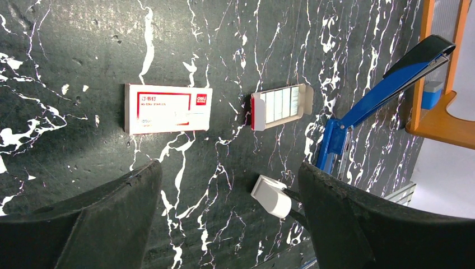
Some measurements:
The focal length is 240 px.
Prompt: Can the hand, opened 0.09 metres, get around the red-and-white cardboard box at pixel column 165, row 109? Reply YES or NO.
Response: YES

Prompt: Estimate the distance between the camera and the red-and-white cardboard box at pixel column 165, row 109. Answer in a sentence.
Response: The distance from the camera to the red-and-white cardboard box at pixel column 165, row 109 is 0.189 metres.

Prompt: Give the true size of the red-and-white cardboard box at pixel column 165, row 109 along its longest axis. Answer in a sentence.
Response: Taking its longest dimension, the red-and-white cardboard box at pixel column 165, row 109 measures about 0.069 metres.

